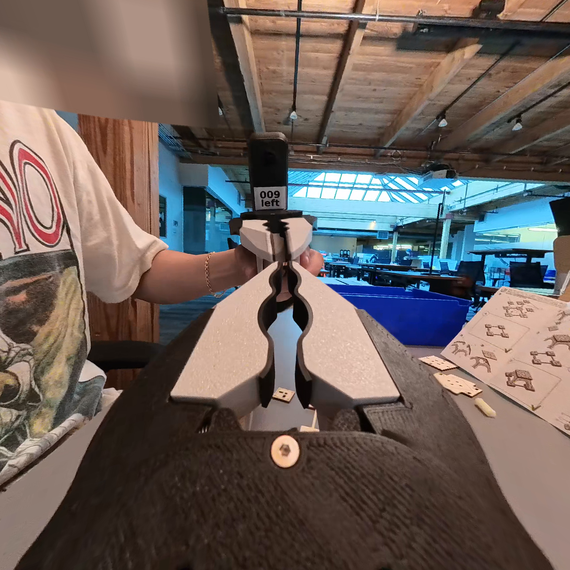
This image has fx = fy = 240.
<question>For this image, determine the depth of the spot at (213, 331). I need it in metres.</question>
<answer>0.084</answer>
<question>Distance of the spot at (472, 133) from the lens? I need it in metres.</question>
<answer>3.993</answer>
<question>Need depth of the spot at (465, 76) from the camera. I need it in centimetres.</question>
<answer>314.6</answer>
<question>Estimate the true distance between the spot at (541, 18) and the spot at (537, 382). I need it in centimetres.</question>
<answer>409.2</answer>
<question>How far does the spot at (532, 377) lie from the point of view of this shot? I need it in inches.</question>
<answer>12.2</answer>
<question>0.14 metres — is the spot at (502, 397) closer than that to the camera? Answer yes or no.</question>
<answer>no</answer>
